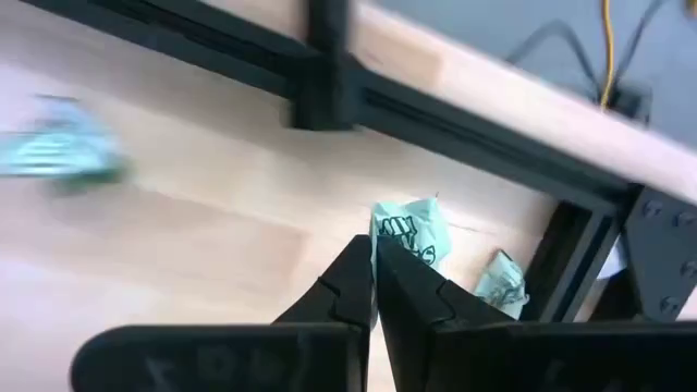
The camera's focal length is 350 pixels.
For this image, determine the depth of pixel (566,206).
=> 17.7 cm
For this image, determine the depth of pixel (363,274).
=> 7.9 cm
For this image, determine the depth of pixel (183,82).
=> 13.7 cm
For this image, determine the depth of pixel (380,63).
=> 15.0 cm
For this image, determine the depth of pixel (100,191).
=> 14.2 cm
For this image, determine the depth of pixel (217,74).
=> 13.9 cm
